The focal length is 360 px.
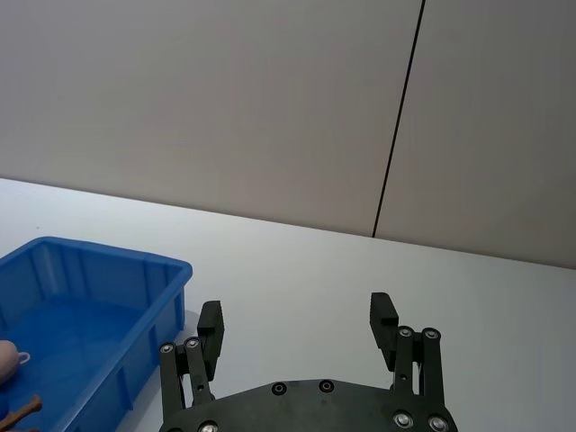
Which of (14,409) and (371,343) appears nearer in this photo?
(14,409)

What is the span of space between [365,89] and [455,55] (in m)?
0.120

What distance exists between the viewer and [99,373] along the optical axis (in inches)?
9.39

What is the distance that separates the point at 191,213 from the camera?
0.599 meters

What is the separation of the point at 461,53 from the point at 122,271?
19.17 inches

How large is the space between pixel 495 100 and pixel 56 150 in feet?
2.331

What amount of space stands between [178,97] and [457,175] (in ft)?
1.442

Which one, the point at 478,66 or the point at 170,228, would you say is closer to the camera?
the point at 478,66

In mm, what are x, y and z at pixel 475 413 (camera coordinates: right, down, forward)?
(169, 176, 313)

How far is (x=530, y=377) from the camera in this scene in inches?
13.83

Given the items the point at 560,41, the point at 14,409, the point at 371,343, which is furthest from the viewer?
the point at 560,41

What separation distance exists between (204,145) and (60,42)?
0.266 metres

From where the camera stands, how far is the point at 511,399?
32.9 centimetres

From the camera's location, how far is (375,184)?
55.3 centimetres

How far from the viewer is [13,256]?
1.120ft

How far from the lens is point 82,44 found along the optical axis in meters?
0.537

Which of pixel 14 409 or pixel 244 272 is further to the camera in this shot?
pixel 244 272

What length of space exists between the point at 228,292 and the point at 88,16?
45.5 centimetres

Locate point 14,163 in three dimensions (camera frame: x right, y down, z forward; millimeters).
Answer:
(-507, -99, 655)

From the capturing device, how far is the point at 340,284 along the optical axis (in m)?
0.462

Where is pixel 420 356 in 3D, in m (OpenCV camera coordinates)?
(0.052, 0.055, 0.137)

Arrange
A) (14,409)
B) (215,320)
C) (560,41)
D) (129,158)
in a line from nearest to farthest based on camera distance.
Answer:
1. (215,320)
2. (14,409)
3. (560,41)
4. (129,158)

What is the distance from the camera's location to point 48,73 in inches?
22.26
